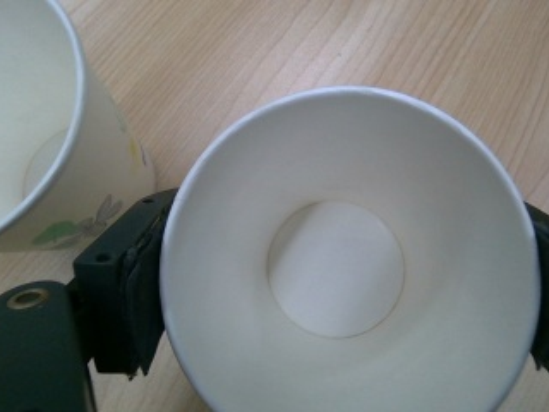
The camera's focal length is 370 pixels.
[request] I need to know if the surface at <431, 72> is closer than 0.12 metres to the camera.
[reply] nope
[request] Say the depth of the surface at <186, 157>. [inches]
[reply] 6.3 inches
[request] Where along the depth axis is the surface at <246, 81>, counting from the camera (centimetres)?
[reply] 16.7 centimetres
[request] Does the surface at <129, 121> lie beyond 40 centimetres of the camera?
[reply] nope
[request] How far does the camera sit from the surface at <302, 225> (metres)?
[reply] 0.129 metres
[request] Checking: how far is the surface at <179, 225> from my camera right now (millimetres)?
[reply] 80 millimetres
